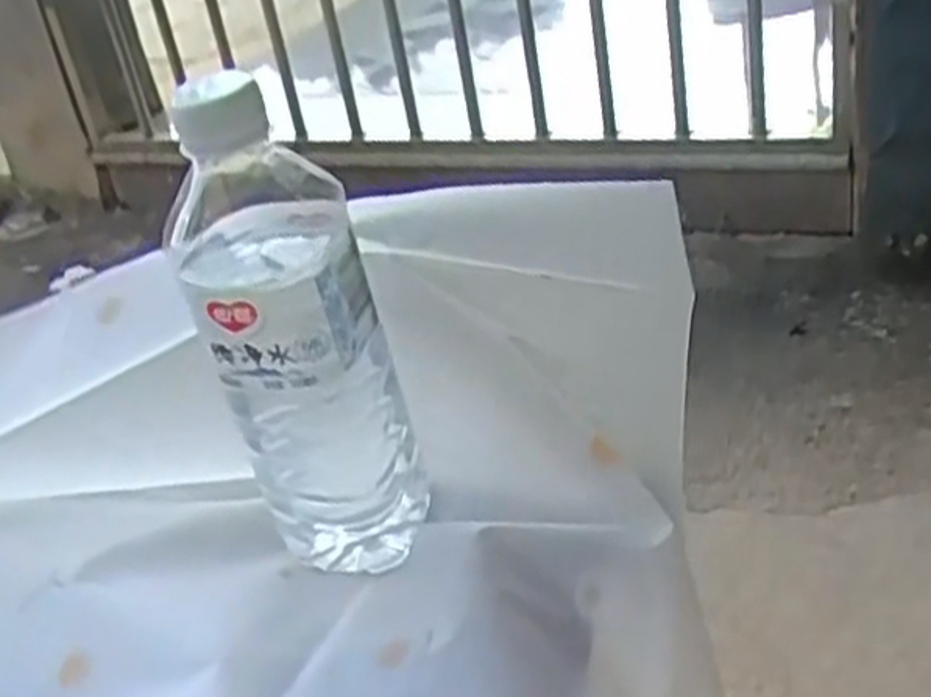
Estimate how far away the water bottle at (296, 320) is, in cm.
44.9
